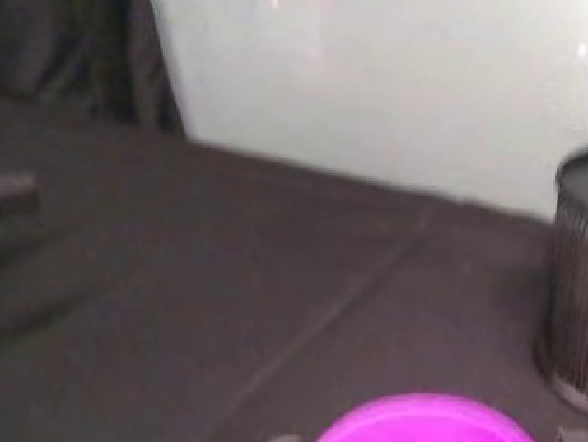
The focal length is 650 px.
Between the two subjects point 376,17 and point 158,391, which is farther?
point 376,17

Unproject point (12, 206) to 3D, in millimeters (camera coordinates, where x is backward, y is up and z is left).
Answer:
(-316, 6, 128)

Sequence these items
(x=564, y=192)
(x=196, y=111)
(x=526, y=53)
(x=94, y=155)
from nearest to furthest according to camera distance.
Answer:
(x=564, y=192) < (x=94, y=155) < (x=526, y=53) < (x=196, y=111)

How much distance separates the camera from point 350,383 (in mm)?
310

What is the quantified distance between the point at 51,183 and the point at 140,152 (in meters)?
0.081

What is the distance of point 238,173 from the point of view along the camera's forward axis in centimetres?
54.5

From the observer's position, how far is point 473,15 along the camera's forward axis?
70.2 centimetres

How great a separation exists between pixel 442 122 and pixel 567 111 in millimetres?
157

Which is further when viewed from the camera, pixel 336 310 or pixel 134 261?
pixel 134 261

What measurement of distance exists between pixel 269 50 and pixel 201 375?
65.7 cm

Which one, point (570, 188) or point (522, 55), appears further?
point (522, 55)

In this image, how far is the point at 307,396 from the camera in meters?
0.307

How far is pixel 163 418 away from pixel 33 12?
2.066ft

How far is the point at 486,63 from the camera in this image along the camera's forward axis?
2.348 feet

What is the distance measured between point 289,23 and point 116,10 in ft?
0.740

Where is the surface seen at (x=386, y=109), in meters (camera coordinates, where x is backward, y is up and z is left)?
(-0.829, 0.143, -0.119)

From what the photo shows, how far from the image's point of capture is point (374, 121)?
2.782 feet

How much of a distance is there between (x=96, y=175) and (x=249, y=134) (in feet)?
1.497

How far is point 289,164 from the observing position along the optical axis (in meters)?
0.552

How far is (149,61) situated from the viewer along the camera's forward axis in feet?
3.174

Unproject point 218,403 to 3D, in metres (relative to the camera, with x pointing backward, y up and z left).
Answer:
(-0.311, -0.086, 0.035)

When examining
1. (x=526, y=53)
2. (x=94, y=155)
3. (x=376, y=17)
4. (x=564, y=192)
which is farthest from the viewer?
(x=376, y=17)

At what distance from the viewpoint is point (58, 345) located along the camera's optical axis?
0.367m
